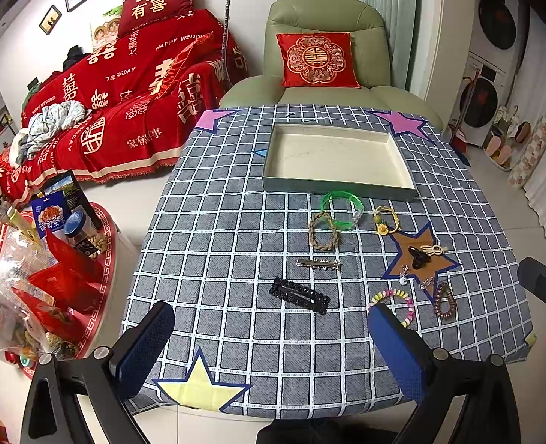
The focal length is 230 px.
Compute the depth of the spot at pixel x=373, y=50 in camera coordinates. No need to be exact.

101 cm.

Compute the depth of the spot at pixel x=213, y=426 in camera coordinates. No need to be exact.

55 cm.

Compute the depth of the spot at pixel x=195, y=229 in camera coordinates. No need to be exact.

38 cm.

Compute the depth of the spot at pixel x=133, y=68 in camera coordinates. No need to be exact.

123 cm.

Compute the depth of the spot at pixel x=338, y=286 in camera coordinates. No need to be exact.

31 cm.

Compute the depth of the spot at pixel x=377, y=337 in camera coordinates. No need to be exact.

9 cm.

